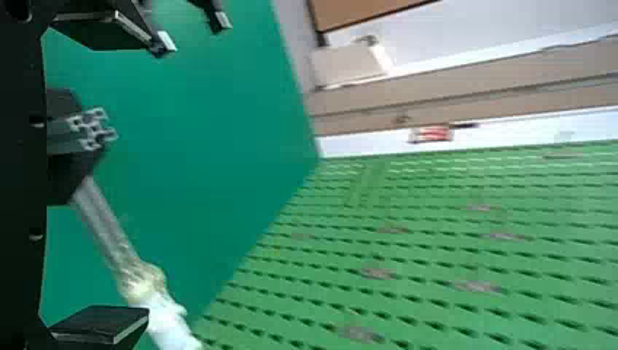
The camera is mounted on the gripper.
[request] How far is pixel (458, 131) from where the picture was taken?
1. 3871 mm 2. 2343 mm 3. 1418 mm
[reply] 3.
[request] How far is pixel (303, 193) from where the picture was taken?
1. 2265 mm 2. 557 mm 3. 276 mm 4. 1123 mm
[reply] 4.
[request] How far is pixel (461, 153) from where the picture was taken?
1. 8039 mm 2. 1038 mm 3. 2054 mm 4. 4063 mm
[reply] 2.
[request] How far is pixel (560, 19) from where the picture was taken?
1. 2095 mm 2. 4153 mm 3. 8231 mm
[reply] 1.
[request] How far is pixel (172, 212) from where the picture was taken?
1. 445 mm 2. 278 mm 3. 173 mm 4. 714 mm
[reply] 4.
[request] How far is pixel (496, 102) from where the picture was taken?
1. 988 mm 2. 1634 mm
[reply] 2.
